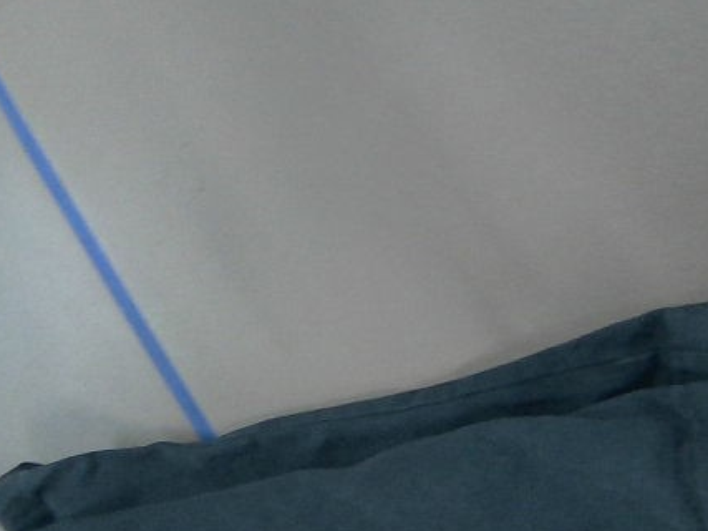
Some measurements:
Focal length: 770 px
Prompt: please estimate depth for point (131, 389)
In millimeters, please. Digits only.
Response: 375

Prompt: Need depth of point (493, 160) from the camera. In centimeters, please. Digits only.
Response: 26.7

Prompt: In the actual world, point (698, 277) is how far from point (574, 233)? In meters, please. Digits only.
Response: 0.041

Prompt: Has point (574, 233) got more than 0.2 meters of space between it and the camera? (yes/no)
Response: Yes.

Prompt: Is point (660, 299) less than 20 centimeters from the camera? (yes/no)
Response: No.

